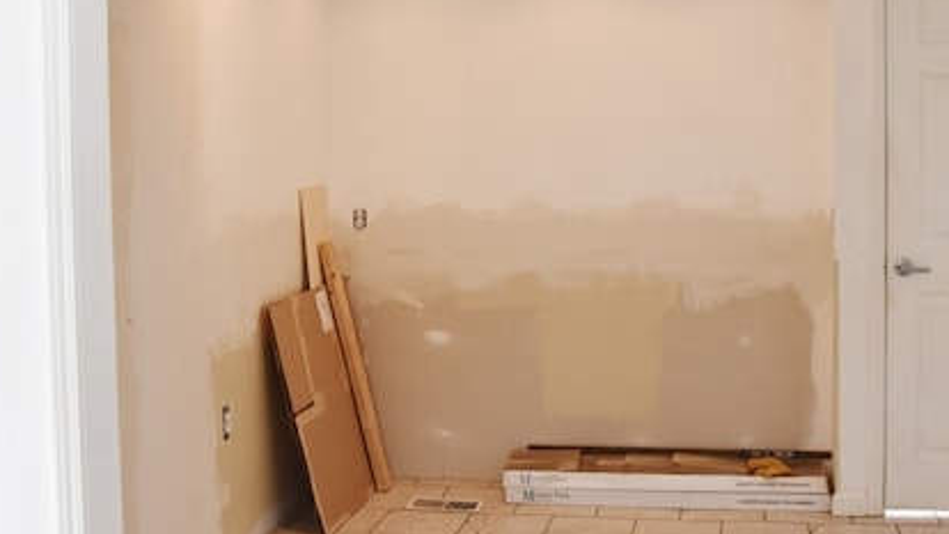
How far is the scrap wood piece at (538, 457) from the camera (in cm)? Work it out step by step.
Edge pixels: (507, 458), (580, 460)
Physical span ≈ 29.5 cm
Apparent span = sqrt((580 - 507)^2 + (460 - 458)^2) = 73 px
Focal length ≈ 1280 px
Depth = focal length * physical span / apparent span = 1280 * 29.5 / 73 = 517.3 cm
